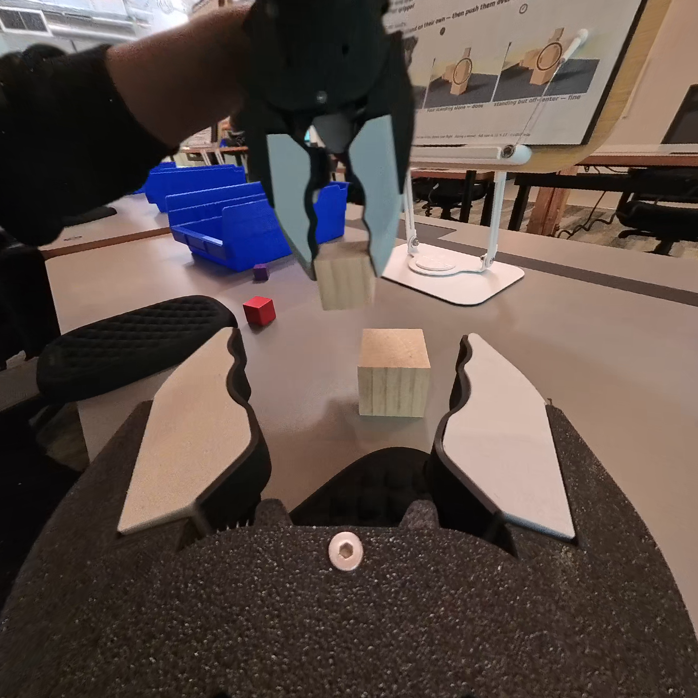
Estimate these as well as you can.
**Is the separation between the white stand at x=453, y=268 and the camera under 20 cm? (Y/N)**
N

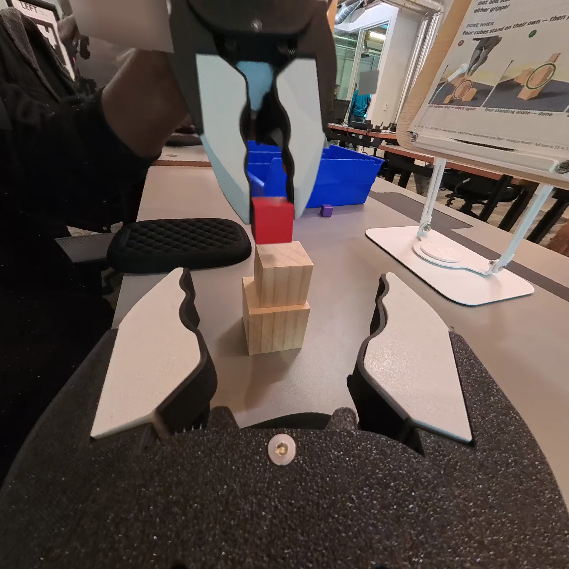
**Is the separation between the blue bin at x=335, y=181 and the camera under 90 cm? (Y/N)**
Y

